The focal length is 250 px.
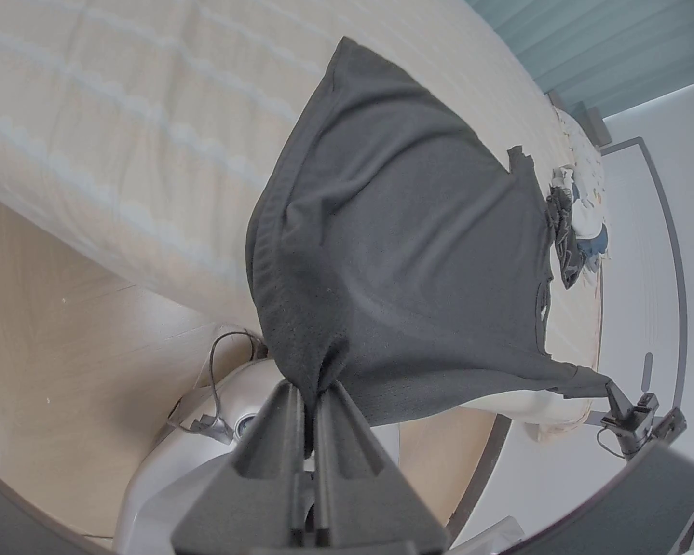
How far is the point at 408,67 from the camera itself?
313 mm

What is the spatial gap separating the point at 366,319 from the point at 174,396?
547 millimetres

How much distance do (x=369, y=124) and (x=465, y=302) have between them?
23.5cm

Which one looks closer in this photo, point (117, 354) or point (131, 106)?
point (131, 106)

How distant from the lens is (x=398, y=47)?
0.309 meters

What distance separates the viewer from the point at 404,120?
27.1 centimetres

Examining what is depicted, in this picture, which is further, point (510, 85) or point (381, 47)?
point (510, 85)

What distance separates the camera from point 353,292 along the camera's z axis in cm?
21.3

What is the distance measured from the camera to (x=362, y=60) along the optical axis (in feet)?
0.811

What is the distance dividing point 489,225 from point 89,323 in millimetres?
801

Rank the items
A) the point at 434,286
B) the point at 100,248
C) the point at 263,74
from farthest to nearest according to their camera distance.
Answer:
the point at 434,286, the point at 263,74, the point at 100,248

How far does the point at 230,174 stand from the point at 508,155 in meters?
0.551

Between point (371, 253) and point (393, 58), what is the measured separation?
1.041 ft

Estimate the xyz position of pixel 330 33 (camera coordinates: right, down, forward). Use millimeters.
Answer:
(-9, -319, 240)

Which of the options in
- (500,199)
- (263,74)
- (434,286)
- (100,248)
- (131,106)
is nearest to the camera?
(131,106)

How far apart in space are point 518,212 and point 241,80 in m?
0.495

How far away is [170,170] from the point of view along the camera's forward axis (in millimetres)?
147

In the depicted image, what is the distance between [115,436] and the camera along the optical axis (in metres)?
0.385

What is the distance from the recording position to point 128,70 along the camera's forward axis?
0.119 m

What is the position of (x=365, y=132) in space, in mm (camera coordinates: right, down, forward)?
(23, -150, 238)

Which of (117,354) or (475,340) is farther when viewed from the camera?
(117,354)

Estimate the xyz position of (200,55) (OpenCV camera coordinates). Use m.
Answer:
(-0.131, -0.209, 0.155)

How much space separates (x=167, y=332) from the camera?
476mm
